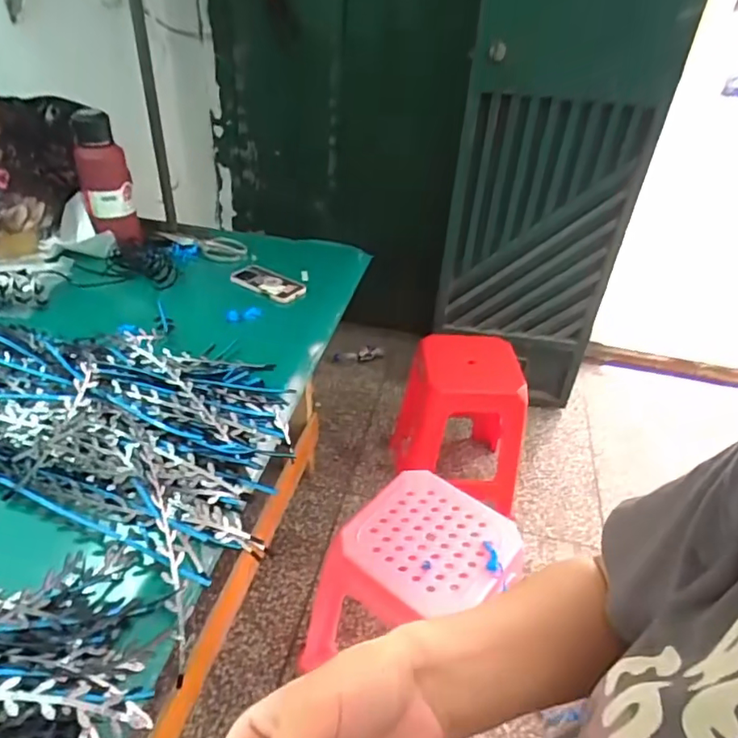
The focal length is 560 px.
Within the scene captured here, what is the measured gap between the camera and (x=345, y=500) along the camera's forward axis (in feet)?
5.356

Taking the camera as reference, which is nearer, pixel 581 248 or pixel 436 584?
pixel 436 584

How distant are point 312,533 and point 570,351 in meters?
1.052

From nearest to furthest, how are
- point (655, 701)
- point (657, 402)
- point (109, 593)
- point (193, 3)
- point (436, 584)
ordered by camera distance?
1. point (655, 701)
2. point (109, 593)
3. point (436, 584)
4. point (193, 3)
5. point (657, 402)

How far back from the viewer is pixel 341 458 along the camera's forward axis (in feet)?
5.749

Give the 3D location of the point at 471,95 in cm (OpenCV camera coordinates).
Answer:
(28.7, -76.3, 155.2)

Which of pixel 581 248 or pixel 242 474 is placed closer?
pixel 242 474

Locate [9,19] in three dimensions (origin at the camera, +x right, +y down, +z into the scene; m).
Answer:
(-0.834, -0.810, 1.289)

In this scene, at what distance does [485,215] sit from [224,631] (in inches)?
66.25

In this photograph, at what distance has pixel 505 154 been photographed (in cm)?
183.8

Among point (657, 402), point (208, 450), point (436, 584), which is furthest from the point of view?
point (657, 402)

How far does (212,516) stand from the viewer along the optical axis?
0.703 meters

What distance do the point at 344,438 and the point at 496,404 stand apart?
0.567 metres

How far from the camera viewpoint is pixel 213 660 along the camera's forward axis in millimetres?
1250

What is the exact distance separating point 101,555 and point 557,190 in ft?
5.724

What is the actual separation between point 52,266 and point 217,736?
1024 millimetres

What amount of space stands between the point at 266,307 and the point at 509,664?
947 mm

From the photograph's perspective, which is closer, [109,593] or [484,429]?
[109,593]

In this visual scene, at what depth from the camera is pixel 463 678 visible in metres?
0.267

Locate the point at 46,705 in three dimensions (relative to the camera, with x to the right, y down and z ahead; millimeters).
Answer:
(-273, 284, 470)

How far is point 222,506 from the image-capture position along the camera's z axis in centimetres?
71.5

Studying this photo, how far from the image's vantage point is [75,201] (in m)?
1.202

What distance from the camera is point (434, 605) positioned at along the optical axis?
3.065 ft
